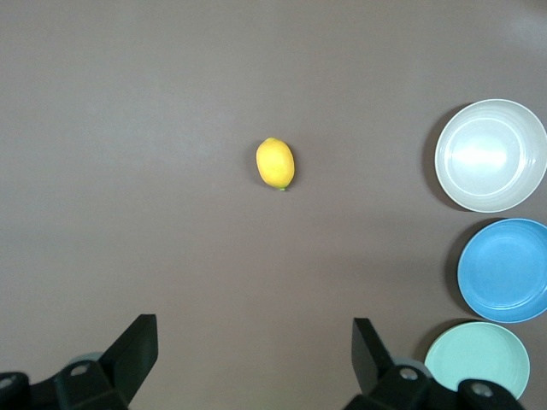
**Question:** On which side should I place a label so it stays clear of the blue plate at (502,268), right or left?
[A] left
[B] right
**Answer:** A

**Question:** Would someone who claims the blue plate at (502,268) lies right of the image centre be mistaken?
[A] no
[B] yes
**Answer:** A

